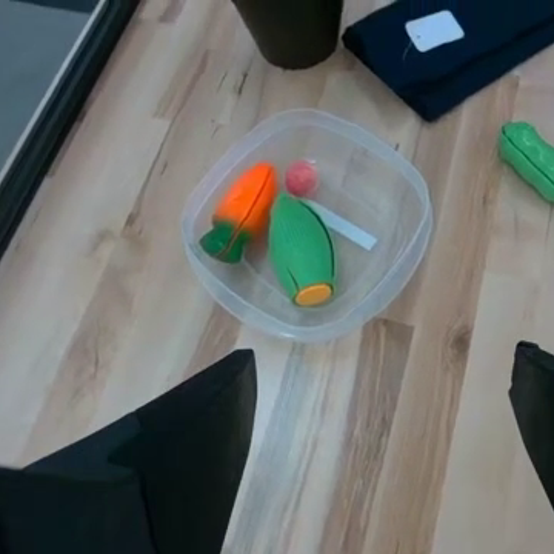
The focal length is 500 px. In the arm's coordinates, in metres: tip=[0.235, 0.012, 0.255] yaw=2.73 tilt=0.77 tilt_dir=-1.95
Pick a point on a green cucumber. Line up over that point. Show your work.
Green cucumber: at (542, 163)
Spot straight below the gripper: (361, 463)
Gap right in the picture ≈ 0.151 m
Gap up in the picture ≈ 0.225 m
Picture right, in the arm's axes = (cos(yaw), sin(yaw)) = (cos(2.73), sin(2.73)) = (-0.916, 0.400)
Picture up, in the arm's axes = (-sin(yaw), cos(yaw)) = (-0.400, -0.916)
Move = gap right * picture right + gap up * picture up = 0.151 * (-0.916, 0.400) + 0.225 * (-0.400, -0.916) = (-0.228, -0.146) m
New position = tip + move = (0.235, 0.012) + (-0.228, -0.146) = (0.007, -0.134) m
Distance to move = sqrt((-0.228)^2 + (-0.146)^2) = 0.271 m
Lined up before moving (within 0.02 m)? 0.271 >= 0.02, so no
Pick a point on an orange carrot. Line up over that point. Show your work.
Orange carrot: at (240, 203)
Spot straight below the gripper: (361, 463)
Gap right in the picture ≈ -0.091 m
Gap up in the picture ≈ 0.188 m
Picture right, in the arm's axes = (cos(yaw), sin(yaw)) = (cos(2.73), sin(2.73)) = (-0.916, 0.400)
Picture up, in the arm's axes = (-sin(yaw), cos(yaw)) = (-0.400, -0.916)
Move = gap right * picture right + gap up * picture up = -0.091 * (-0.916, 0.400) + 0.188 * (-0.400, -0.916) = (0.008, -0.209) m
New position = tip + move = (0.235, 0.012) + (0.008, -0.209) = (0.243, -0.197) m
Distance to move = sqrt(0.008^2 + (-0.209)^2) = 0.209 m
Lined up before moving (within 0.02 m)? 0.209 >= 0.02, so no
